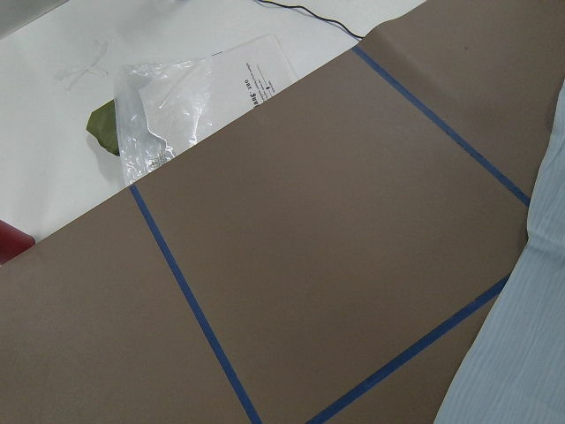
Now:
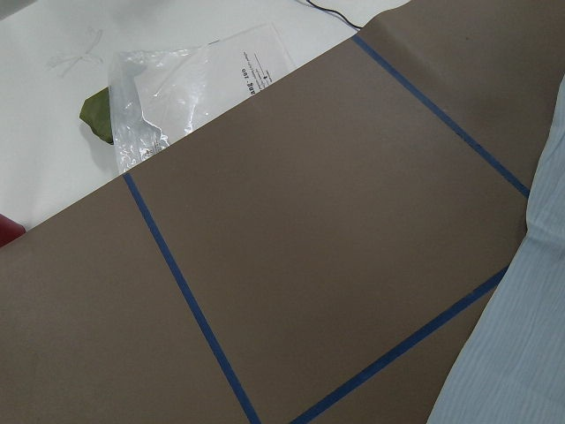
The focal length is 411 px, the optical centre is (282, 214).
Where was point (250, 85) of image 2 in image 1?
[253, 95]
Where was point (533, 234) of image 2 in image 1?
[534, 243]
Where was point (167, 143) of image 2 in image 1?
[172, 154]
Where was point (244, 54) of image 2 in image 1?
[247, 65]
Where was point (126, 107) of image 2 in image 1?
[132, 119]
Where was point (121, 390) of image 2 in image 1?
[129, 400]
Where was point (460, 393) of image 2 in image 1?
[463, 401]
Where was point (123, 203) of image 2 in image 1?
[129, 215]
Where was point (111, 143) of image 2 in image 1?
[117, 155]
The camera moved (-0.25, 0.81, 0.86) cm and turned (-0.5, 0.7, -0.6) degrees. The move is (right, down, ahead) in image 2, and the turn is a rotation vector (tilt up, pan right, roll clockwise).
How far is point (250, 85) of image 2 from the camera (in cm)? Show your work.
Same point in image 1: (253, 95)
Lens distortion: small
Corrected for the turn = (253, 95) rotated by (0.5, -0.7, 0.6) degrees = (249, 91)
Disparity in y = 91 - 85 = 6 px, too small to triangulate
Depth ≈ 75.9 cm
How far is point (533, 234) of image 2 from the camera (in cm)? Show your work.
Same point in image 1: (534, 243)
Lens distortion: small
Corrected for the turn = (534, 243) rotated by (0.5, -0.7, 0.6) degrees = (527, 242)
Disparity in y = 242 - 234 = 8 px, too small to triangulate
Depth ≈ 46.0 cm
